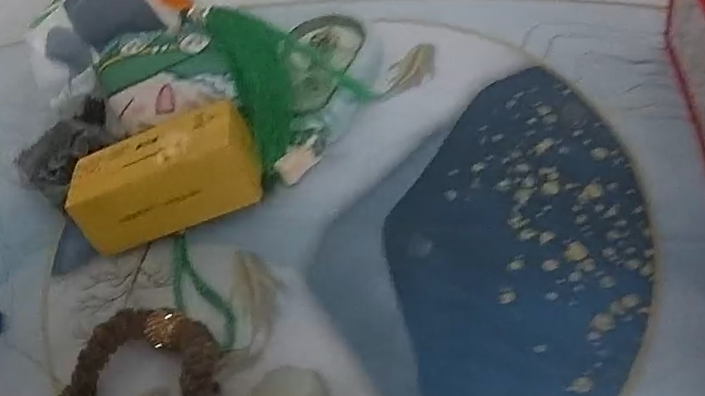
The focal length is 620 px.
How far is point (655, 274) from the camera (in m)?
0.20
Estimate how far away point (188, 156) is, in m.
0.22
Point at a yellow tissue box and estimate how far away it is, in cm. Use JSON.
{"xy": [192, 169], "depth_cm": 22.2}
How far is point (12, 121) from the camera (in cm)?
32.3
